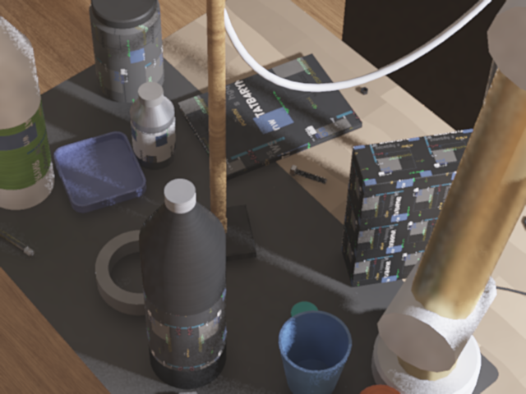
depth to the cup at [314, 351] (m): 1.6
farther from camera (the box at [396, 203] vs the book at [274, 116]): book
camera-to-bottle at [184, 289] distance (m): 1.4
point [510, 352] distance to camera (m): 1.6
